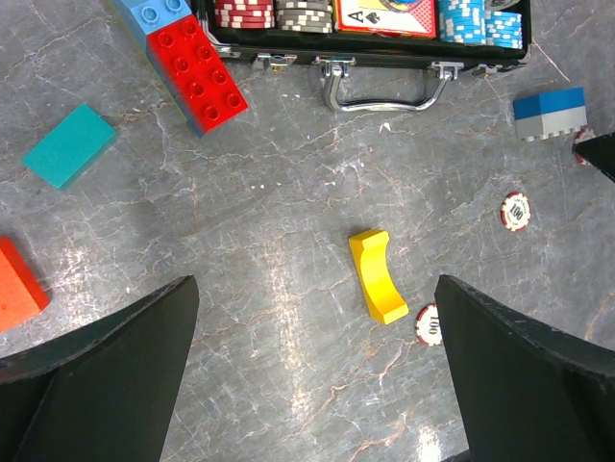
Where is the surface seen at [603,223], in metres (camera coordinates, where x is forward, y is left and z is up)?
(0.479, -0.353, 0.009)

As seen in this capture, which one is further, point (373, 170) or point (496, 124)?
point (496, 124)

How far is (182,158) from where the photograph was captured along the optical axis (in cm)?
30.3

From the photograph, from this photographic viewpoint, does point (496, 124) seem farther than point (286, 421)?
Yes

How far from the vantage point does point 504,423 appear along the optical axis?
3.65 inches

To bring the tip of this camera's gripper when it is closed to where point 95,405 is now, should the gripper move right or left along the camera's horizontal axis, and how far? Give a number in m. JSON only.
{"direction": "left", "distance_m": 0.045}

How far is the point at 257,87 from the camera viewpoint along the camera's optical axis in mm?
320

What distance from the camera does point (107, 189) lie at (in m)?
0.287

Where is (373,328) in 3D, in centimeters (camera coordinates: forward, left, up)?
(37.1, -5.9, -8.7)

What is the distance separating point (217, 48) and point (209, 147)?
69 millimetres

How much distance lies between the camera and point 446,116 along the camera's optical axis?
386mm

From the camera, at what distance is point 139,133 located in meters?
0.292

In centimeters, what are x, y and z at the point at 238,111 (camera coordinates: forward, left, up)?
(26.7, 4.4, 7.6)

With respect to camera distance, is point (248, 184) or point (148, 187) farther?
point (248, 184)

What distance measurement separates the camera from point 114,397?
0.089 m

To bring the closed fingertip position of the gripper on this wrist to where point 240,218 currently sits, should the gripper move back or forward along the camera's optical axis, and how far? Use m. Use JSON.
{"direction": "forward", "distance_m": 0.172}

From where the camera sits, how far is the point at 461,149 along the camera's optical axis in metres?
0.394

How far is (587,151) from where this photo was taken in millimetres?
429

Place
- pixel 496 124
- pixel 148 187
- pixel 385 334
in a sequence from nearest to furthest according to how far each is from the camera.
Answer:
pixel 148 187, pixel 385 334, pixel 496 124

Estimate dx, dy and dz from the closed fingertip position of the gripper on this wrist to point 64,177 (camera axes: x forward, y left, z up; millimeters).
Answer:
(107, 150, 51)

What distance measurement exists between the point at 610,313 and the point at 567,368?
0.542 m

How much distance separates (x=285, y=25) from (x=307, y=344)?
0.244 m

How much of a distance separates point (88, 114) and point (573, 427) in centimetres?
28.2

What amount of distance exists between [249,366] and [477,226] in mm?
254

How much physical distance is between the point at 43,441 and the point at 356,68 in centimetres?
33.9

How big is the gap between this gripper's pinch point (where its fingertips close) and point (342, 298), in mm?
214

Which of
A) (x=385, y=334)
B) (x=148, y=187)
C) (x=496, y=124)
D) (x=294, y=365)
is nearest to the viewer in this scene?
(x=148, y=187)
